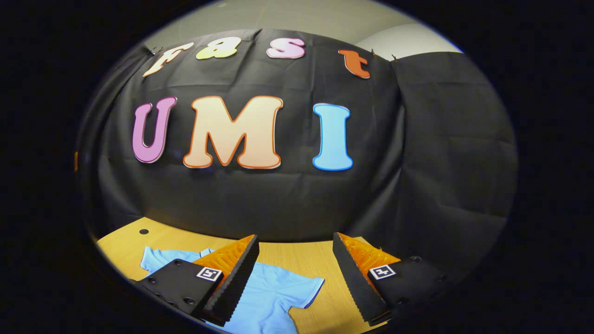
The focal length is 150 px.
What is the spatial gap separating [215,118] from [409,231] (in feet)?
3.615

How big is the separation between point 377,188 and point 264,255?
0.594 metres

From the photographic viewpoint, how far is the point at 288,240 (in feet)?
1.840

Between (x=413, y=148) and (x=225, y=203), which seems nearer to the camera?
(x=225, y=203)

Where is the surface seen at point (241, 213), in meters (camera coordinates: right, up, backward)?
(-0.210, -0.183, -0.508)

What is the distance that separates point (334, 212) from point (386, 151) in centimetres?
42.3

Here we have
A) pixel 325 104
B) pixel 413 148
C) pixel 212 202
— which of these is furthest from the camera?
pixel 413 148

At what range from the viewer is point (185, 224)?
0.463 m

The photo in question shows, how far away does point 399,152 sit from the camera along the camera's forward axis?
2.171 feet

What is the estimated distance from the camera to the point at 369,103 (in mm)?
623

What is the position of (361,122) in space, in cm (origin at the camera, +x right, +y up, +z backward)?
(29.0, 24.9, -59.0)

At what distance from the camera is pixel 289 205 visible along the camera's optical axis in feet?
1.768

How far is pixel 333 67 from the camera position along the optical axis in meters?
0.587

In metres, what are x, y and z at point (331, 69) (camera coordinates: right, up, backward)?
(0.177, 0.595, -0.583)

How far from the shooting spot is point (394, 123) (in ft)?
2.169

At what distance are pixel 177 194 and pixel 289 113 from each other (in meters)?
0.566

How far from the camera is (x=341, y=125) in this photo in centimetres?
56.3

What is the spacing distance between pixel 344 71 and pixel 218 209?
3.172ft

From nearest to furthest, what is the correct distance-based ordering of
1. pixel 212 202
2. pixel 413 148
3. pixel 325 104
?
1. pixel 212 202
2. pixel 325 104
3. pixel 413 148

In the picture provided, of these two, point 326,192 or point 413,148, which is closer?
point 326,192

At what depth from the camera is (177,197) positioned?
433 mm

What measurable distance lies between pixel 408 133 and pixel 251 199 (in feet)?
2.998

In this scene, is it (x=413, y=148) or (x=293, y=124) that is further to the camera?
(x=413, y=148)
